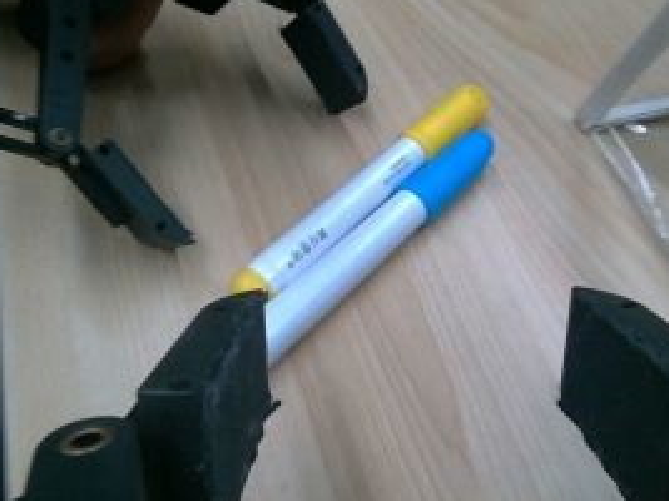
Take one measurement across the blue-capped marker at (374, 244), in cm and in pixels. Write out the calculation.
True span ≈ 1.4 cm
Edges: (357, 226), (386, 257)
Span in the image = √((386 - 357)² + (257 - 226)²) = 42 px
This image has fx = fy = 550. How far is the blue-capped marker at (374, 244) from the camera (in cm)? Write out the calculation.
Distance = focal length · true span / span in the image = 550 · 1.4 / 42 = 18.3 cm
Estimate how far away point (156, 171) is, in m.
0.209
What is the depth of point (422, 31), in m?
0.269
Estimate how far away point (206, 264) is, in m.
0.188
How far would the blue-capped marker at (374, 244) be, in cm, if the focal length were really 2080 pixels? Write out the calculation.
Distance = focal length · true span / span in the image = 2080 · 1.4 / 42 = 69.3 cm
